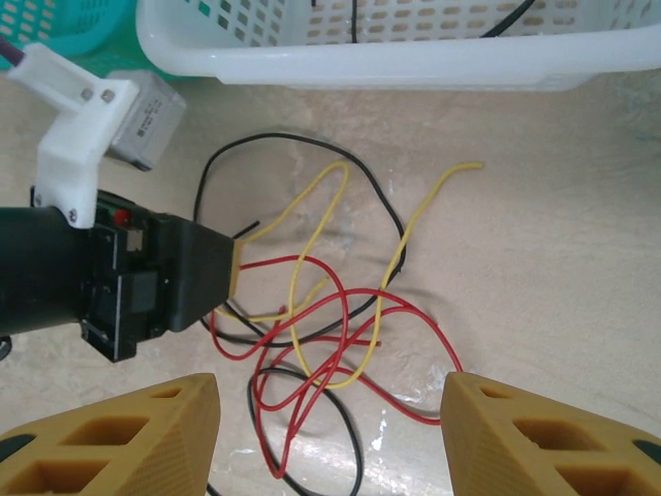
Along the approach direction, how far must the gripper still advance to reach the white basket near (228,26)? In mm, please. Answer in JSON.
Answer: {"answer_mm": 218}
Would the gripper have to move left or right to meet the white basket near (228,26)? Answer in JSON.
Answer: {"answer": "left"}
